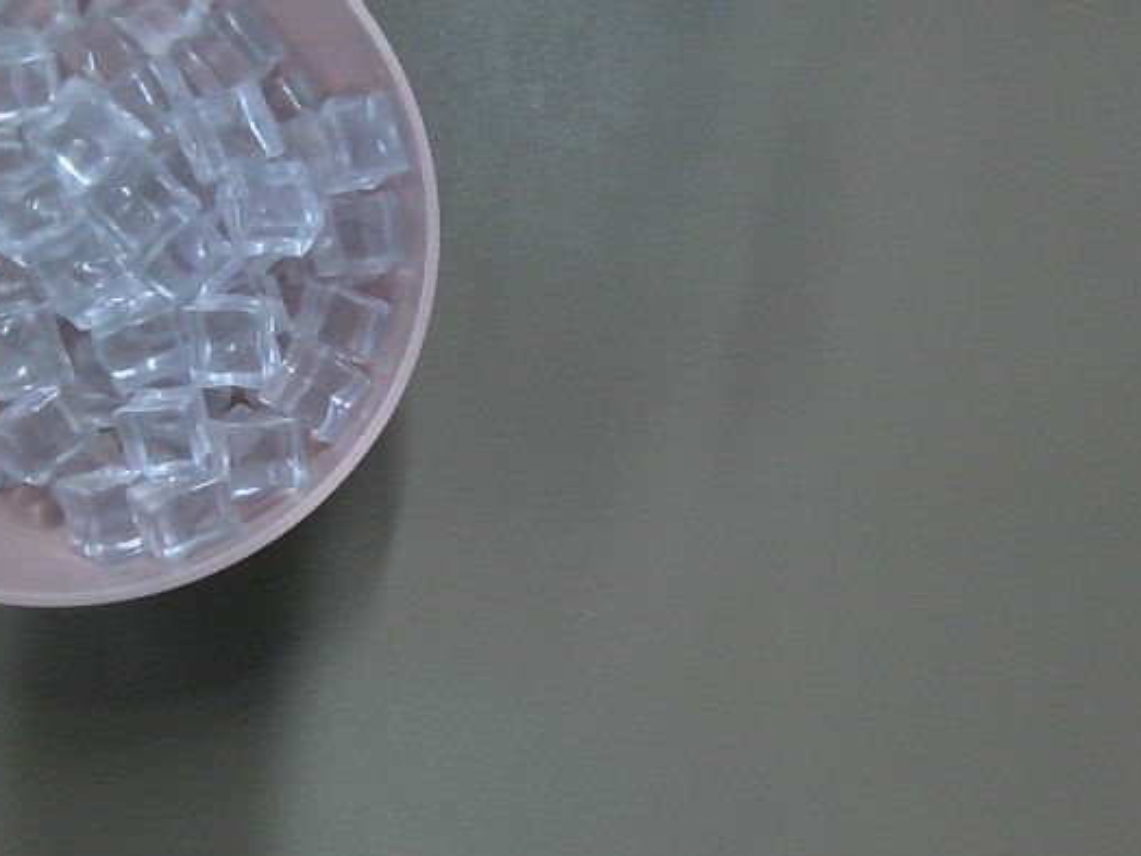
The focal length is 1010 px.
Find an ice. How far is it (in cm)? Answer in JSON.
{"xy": [181, 510], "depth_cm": 29.1}
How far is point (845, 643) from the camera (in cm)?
39.2
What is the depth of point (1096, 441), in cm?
40.4
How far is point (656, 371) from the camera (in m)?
0.380
